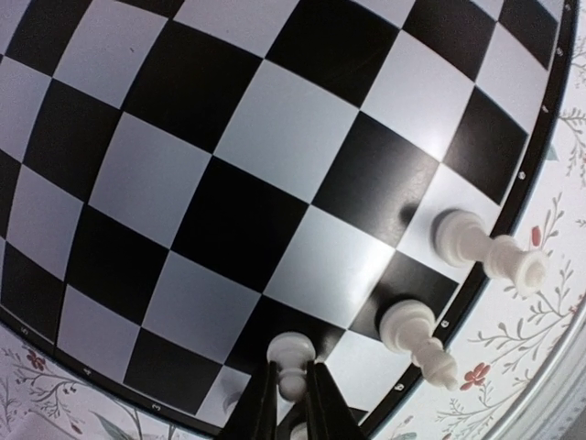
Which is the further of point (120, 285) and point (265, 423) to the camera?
point (120, 285)

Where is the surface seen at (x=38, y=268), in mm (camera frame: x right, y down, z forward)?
(-92, 19, 88)

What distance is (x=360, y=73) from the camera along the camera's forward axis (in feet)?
0.277

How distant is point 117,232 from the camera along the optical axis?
8.8cm

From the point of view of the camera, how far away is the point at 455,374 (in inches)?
2.68

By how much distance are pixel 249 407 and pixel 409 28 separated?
11.7 cm

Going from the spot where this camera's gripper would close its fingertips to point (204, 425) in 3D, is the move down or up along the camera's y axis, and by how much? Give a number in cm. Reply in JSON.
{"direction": "down", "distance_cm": 3.4}

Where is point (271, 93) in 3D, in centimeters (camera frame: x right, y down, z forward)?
(-0.5, -3.4, 8.4)

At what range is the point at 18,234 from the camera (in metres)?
0.085

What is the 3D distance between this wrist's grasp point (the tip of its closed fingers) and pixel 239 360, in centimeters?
1.9

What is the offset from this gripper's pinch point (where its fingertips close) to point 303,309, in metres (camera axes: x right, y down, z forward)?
(0.004, -0.022, 0.003)

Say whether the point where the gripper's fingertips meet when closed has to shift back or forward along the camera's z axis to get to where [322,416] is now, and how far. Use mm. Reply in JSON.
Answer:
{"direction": "back", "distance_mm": 32}

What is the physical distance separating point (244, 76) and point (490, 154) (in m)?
0.085

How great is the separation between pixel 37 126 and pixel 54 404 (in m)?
0.148

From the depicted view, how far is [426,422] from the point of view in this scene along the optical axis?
135 millimetres

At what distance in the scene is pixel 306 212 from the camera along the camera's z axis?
9.1 centimetres

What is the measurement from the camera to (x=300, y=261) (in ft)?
0.306

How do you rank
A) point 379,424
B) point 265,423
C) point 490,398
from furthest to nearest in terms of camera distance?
1. point 490,398
2. point 379,424
3. point 265,423

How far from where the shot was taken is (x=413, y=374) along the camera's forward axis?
106 millimetres

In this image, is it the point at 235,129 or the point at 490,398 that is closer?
the point at 235,129

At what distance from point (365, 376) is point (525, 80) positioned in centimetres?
12.8

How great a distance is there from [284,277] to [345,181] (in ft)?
0.112

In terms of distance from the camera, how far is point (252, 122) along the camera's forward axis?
8.5 cm

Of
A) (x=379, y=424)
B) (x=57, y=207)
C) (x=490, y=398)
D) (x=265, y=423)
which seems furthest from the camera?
(x=490, y=398)

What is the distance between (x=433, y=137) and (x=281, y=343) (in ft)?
0.267

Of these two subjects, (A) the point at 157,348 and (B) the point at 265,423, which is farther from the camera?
(A) the point at 157,348

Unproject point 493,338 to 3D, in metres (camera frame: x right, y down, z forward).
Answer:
(0.103, 0.062, 0.127)
